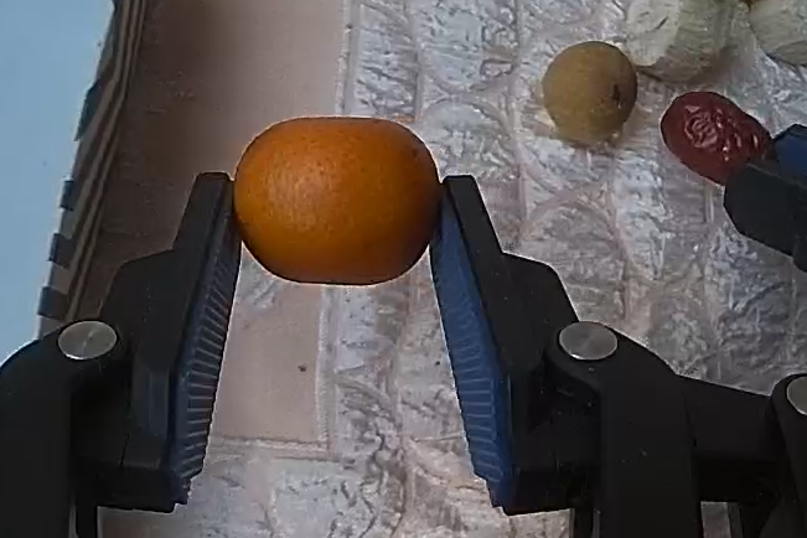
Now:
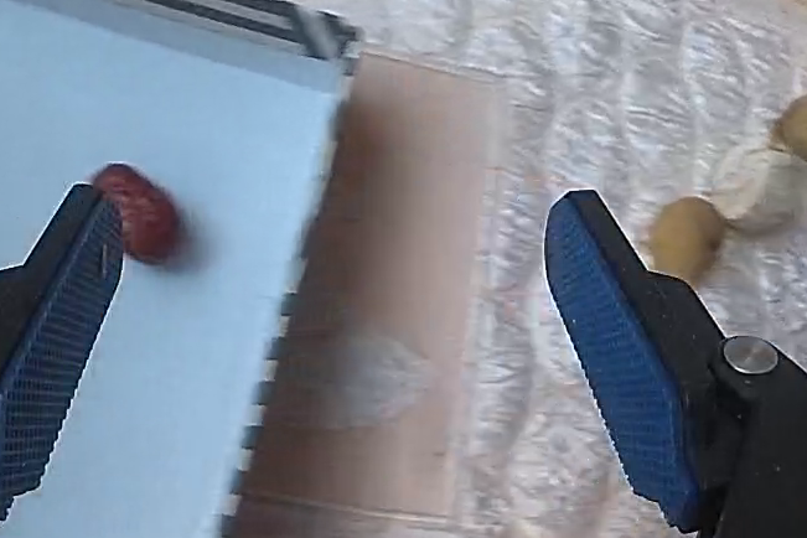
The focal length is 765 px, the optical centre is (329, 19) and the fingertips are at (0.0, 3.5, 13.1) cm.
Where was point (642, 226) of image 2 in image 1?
[535, 83]
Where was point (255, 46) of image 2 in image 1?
out of view
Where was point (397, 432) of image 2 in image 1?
[248, 343]
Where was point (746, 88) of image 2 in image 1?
out of view
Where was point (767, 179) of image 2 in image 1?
[683, 13]
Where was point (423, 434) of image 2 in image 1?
[281, 344]
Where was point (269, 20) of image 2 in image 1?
out of view
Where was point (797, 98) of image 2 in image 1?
out of view
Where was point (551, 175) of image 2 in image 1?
[420, 30]
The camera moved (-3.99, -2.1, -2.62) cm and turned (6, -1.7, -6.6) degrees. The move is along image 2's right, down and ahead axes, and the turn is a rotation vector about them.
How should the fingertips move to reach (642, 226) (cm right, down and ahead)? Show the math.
In image 1: (535, 83)
Lens distortion: too large to triangulate
Estimated depth ≈ 21.8 cm
Right of the camera ≈ 9.7 cm
Down from the camera ≈ 6.4 cm
Offset = (right, down, depth) − fingertips = (9.7, 6.4, 21.8) − (0.0, 3.5, 13.1) = (9.7, 2.9, 8.7) cm
If I closed now, would that point be between the fingertips? no
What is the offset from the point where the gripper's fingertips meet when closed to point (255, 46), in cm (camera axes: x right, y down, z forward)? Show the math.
In image 1: out of view, so can't triangulate
Estimated depth ≈ 21.4 cm
Right of the camera = (x − centre x) × depth ÷ focal length = (255 − 329) × 21.4 ÷ 765 = -2.1 cm
Down from the camera = (y − centre y) × depth ÷ focal length = (46 − 19) × 21.4 ÷ 765 = 0.8 cm
Offset = (right, down, depth) − fingertips = (-2.1, 0.8, 21.4) − (0.0, 3.5, 13.1) = (-2.1, -2.7, 8.3) cm
If I closed now, would that point be between the fingertips? no
